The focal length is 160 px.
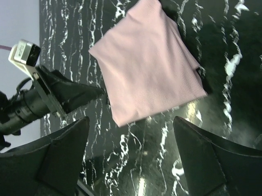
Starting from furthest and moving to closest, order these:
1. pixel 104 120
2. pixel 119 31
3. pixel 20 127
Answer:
pixel 104 120 → pixel 20 127 → pixel 119 31

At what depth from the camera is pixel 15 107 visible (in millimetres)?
280

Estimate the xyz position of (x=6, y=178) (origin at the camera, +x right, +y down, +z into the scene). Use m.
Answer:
(-0.044, 0.028, 0.056)

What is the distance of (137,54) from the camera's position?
0.263 metres

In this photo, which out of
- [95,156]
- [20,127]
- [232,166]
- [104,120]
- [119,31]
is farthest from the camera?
[95,156]

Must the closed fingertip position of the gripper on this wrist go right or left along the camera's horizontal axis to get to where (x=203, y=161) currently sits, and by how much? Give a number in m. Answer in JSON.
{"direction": "right", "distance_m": 0.041}

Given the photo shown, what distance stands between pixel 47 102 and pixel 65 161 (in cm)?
20.1

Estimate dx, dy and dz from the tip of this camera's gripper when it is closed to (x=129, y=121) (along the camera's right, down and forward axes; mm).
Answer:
(-4, 22, 148)

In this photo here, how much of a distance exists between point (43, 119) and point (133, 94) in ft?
1.870

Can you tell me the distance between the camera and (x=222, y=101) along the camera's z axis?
0.213 m

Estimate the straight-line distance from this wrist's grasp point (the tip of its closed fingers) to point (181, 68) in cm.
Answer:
12.6

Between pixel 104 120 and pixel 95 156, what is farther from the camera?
pixel 95 156

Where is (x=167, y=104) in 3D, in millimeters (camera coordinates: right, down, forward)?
(54, 7, 249)

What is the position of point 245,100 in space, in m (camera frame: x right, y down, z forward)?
(0.140, 0.001, 0.196)

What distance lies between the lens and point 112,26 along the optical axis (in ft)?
1.154

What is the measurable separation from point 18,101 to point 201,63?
1.016 ft

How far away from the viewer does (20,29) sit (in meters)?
0.645

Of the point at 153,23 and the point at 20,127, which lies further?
the point at 20,127

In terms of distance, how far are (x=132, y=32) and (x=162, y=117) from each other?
153 mm

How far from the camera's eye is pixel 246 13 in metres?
0.190

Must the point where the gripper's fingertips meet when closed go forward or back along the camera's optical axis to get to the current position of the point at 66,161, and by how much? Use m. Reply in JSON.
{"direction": "back", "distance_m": 0.050}

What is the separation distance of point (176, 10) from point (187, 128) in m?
0.212

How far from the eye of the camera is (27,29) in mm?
661

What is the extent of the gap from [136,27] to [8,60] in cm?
63.0

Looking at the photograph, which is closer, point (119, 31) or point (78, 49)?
point (119, 31)

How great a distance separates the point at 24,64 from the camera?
10.66 inches

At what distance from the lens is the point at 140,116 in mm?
279
